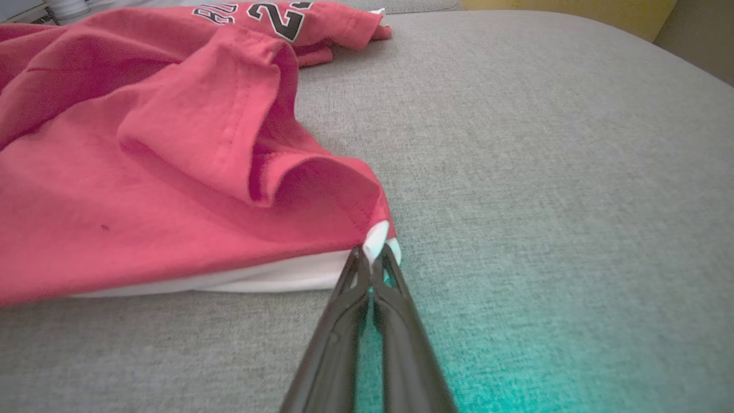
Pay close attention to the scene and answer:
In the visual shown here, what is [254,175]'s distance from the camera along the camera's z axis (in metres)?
0.095

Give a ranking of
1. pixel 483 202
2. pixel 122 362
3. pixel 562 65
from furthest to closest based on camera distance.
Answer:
pixel 562 65 → pixel 483 202 → pixel 122 362

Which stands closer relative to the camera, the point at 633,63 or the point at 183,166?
the point at 183,166

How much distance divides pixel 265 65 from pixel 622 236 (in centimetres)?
15.2

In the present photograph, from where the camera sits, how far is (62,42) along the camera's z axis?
125 mm

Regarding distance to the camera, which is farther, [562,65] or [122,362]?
[562,65]

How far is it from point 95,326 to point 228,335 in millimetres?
47

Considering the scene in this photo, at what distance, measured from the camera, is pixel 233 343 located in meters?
0.089

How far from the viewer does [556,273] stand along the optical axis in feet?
0.327

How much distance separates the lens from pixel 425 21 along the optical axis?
26.6 cm

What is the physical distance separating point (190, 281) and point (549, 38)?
12.37 inches

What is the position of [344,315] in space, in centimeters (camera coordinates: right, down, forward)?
(-0.6, 2.2, 7.1)

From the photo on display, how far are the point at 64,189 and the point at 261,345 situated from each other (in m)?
0.102

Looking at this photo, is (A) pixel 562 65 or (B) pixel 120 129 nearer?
(B) pixel 120 129

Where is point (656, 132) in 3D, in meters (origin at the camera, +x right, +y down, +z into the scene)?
(0.156, -0.052, 0.146)

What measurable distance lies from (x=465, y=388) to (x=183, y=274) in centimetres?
9.6

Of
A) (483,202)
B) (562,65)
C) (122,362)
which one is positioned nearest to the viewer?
(122,362)

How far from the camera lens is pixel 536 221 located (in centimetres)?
11.2

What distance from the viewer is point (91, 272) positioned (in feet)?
0.289

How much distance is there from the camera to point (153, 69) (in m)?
0.147

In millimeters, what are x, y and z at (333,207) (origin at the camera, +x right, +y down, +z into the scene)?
(-12, -8, 102)

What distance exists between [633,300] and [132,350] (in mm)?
167

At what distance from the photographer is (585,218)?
0.113 meters
